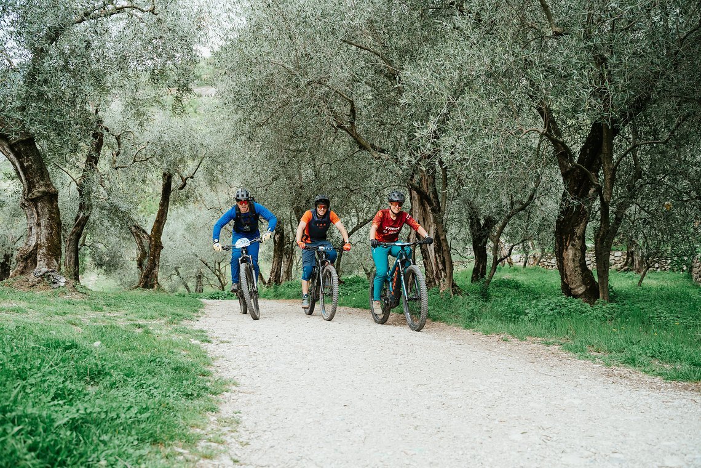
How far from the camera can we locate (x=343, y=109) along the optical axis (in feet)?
41.7

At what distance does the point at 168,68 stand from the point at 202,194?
49.9 feet

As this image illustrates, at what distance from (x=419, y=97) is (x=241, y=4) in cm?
601

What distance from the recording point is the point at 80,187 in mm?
18391

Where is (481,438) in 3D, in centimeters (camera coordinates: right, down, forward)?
(102, 159, 394)

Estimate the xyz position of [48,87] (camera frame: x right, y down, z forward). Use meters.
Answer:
(-6.78, -3.29, 11.34)

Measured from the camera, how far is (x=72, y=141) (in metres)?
12.6

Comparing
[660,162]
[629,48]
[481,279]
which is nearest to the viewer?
[629,48]

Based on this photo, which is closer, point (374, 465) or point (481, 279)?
point (374, 465)

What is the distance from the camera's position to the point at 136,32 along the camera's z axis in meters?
12.9

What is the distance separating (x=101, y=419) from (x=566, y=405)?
3994 millimetres

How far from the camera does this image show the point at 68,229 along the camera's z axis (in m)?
25.1

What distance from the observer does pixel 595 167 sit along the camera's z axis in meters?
11.3

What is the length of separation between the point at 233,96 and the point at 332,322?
648 centimetres

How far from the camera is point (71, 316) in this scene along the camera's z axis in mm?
8133

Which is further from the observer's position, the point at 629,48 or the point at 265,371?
the point at 629,48

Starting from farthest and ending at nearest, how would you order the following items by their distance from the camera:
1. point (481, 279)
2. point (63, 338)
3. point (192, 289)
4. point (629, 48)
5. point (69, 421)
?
1. point (192, 289)
2. point (481, 279)
3. point (629, 48)
4. point (63, 338)
5. point (69, 421)

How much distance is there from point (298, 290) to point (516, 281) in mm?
8499

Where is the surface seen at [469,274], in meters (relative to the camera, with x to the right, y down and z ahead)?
(6.62, 2.24, 28.14)

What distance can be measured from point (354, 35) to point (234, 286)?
6163 millimetres

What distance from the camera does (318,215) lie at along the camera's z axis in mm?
10617

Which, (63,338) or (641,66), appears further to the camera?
(641,66)

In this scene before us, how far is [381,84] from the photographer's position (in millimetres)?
12719
